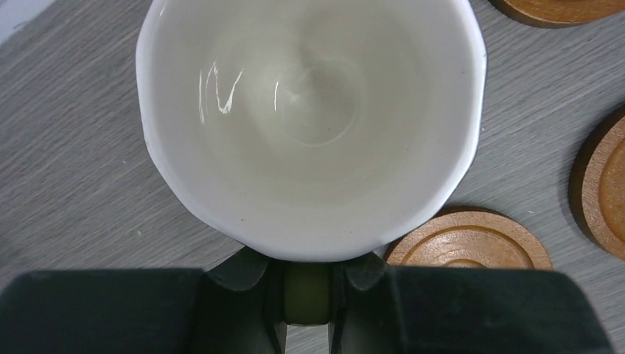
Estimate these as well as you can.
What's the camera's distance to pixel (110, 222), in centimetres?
About 23.6 centimetres.
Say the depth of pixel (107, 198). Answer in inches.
I'd say 9.1 inches.
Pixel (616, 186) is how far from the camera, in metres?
Estimated at 0.184 metres.
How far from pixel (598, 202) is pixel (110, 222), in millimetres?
Estimated: 324 millimetres.
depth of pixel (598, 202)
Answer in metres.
0.186 metres.
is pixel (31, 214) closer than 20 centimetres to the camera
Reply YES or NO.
NO.
